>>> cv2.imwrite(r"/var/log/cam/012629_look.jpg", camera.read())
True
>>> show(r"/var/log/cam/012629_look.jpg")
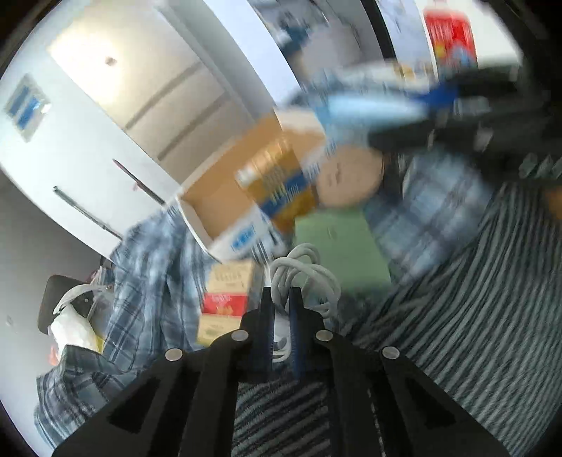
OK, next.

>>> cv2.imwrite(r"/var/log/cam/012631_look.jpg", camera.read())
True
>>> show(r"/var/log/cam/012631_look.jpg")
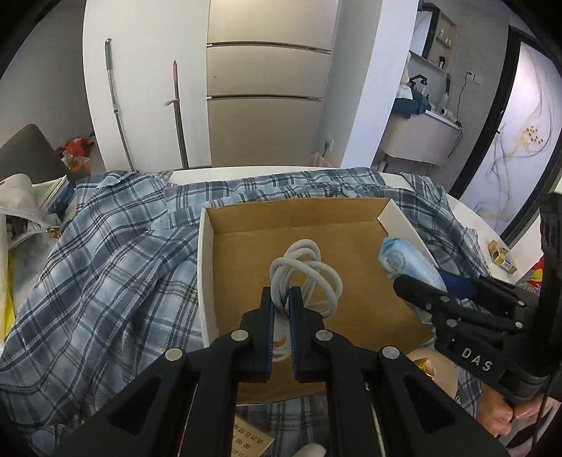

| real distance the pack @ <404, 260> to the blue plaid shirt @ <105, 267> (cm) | 28.1 |
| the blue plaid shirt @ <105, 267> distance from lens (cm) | 17.0 |
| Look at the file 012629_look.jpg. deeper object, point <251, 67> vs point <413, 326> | point <251, 67> |
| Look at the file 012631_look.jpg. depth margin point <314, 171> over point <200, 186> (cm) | 7.4 |
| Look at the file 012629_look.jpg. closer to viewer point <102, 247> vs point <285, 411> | point <285, 411> |
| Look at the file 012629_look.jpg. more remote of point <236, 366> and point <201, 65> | point <201, 65> |
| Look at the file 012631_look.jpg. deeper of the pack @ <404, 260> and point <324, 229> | point <324, 229> |
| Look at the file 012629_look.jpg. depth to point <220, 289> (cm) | 20.5 |
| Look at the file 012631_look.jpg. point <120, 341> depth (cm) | 13.2 |
